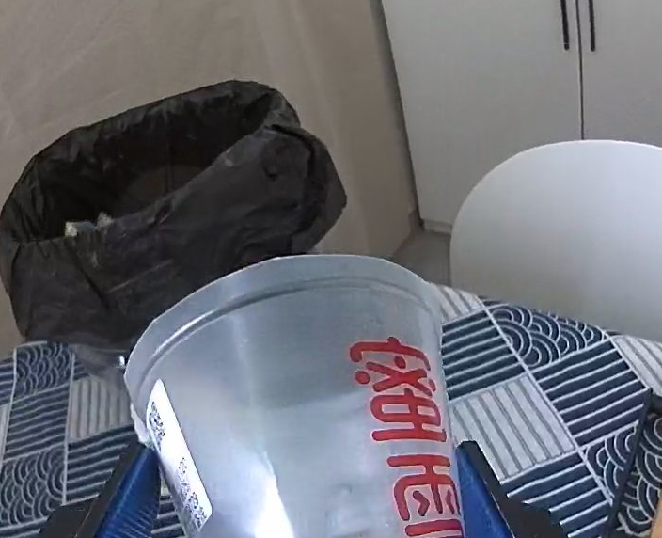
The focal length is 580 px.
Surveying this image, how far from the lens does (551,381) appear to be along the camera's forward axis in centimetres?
39.0

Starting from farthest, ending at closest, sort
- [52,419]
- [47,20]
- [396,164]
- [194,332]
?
1. [396,164]
2. [47,20]
3. [52,419]
4. [194,332]

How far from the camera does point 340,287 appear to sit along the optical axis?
11.1 centimetres

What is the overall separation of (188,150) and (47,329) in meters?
0.23

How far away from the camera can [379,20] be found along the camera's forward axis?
4.561 feet

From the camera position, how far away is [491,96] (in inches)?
53.83

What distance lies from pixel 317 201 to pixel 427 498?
11.69 inches

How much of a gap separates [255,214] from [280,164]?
0.04 m

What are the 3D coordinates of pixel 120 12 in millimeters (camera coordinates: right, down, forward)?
(-314, -399, 787)

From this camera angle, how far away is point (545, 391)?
0.39m

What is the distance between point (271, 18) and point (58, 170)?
732 millimetres

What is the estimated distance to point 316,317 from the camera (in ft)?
0.35

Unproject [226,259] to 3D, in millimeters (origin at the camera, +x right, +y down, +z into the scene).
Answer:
(-62, -6, 340)

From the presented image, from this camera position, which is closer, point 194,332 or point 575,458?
point 194,332

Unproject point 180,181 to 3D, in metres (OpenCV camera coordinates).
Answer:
(-0.144, -0.085, 0.539)

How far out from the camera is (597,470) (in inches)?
12.86

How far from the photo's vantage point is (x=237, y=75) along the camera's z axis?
1.02m

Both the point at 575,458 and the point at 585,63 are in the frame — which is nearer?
the point at 575,458

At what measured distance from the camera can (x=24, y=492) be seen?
0.41 m

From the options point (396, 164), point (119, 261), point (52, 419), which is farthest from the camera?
point (396, 164)

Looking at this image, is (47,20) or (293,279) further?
(47,20)

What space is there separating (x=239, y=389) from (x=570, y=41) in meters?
1.31

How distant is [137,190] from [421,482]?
492 millimetres
